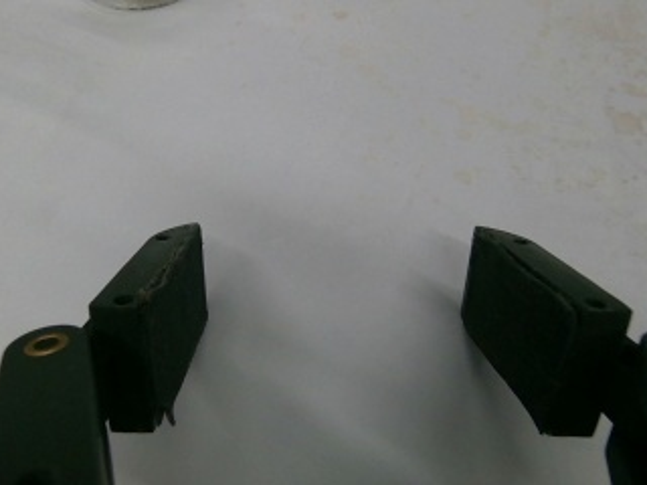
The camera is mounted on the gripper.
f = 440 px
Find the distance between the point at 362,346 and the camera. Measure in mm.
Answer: 104mm
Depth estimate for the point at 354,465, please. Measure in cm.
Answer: 9.1cm
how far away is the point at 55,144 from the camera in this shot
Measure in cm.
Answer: 12.7cm
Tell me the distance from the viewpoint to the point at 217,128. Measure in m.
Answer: 0.134m
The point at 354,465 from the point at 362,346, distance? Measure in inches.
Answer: 1.0in
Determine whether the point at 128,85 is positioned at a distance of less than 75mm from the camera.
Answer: no
